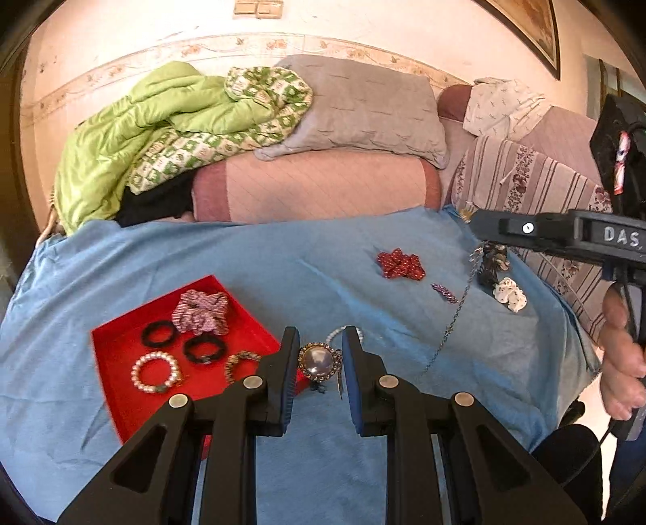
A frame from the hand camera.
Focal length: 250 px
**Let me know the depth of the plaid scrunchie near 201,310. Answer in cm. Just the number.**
32.3

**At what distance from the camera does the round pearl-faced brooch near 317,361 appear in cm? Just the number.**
11.4

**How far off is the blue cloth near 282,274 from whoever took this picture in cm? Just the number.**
46.2

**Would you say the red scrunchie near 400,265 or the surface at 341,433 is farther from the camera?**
red scrunchie near 400,265

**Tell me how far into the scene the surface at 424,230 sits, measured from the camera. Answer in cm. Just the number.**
66.5

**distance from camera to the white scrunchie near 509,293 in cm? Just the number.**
41.2

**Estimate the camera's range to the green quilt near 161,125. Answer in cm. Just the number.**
51.4

